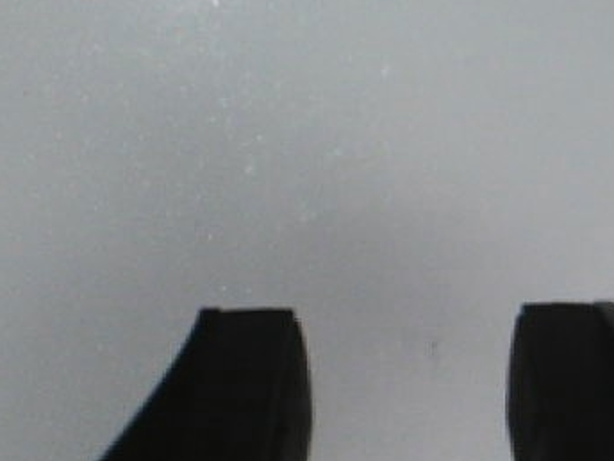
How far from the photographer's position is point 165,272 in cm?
28.9

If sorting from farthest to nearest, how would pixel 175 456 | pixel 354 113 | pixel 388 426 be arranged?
pixel 354 113, pixel 388 426, pixel 175 456

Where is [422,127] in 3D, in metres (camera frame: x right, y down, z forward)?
(0.040, -0.035, 0.302)

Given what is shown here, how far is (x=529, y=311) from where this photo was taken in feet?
0.376

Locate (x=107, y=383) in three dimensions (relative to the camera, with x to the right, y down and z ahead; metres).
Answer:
(-0.059, 0.045, 0.281)

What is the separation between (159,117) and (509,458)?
0.519ft

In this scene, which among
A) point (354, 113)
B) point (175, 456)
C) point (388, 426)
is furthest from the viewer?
point (354, 113)

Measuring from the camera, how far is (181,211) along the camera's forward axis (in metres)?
0.294

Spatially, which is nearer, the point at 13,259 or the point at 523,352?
the point at 523,352

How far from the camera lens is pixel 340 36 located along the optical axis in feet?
1.020

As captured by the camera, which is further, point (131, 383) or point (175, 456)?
point (131, 383)

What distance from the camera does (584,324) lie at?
10.5 centimetres

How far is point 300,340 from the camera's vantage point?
11.4 centimetres

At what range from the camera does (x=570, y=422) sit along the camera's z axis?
9.1 centimetres

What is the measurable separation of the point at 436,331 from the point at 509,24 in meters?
0.116

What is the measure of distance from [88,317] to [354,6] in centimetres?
13.9

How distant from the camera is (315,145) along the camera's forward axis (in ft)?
0.985

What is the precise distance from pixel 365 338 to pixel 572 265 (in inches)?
2.88

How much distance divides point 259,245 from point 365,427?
0.216ft

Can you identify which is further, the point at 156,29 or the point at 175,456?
the point at 156,29

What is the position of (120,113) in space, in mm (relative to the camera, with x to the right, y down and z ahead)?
(-63, -40, 303)

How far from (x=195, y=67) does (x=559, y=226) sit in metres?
0.137

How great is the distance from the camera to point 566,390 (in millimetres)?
95
